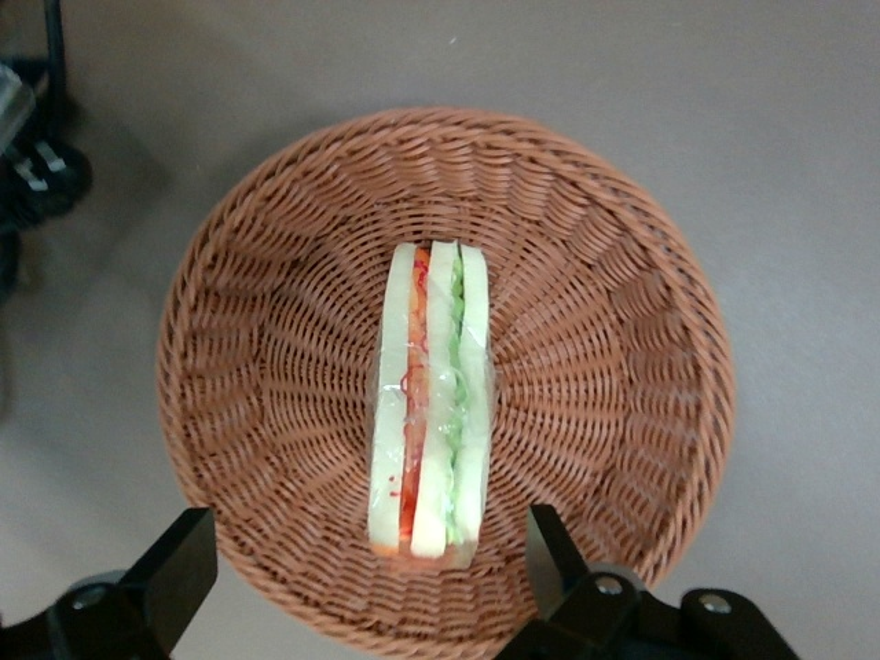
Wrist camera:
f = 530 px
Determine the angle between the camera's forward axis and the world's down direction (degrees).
12

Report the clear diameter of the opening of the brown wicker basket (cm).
26.9

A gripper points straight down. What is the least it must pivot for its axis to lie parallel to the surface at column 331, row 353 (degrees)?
85

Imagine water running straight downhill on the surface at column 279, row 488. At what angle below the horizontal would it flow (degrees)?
57

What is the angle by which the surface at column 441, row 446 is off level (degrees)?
43

